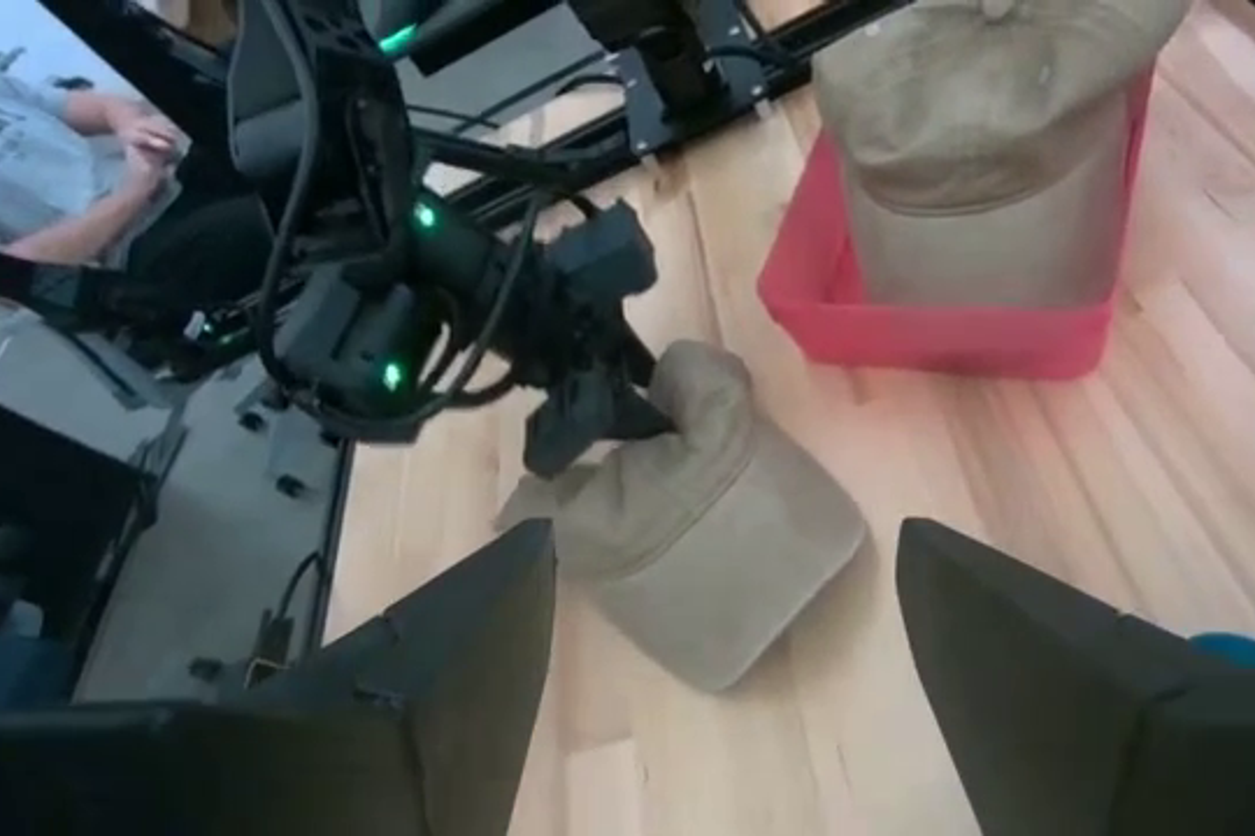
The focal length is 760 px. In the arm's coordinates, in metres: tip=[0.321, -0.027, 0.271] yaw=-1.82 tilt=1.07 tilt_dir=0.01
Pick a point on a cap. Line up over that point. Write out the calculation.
Cap: at (691, 498)
Going straight down, the gripper lands: below the image
Error right in the image ≈ -0.100 m
Error up in the image ≈ 0.162 m
Image right, in the arm's axes = (cos(yaw), sin(yaw)) = (cos(-1.82), sin(-1.82)) = (-0.247, -0.969)
Image up, in the arm's axes = (-sin(yaw), cos(yaw)) = (0.969, -0.247)
Move = error right × image right + error up × image up = -0.100 × (-0.247, -0.969) + 0.162 × (0.969, -0.247) = (0.182, 0.057) m
Target = tip + move = (0.321, -0.027) + (0.182, 0.057) = (0.503, 0.030) m
Length of the move = √(0.182² + 0.057²) = 0.191 m
Already lined up (within 0.02 m)? 0.191 ≥ 0.02, so no
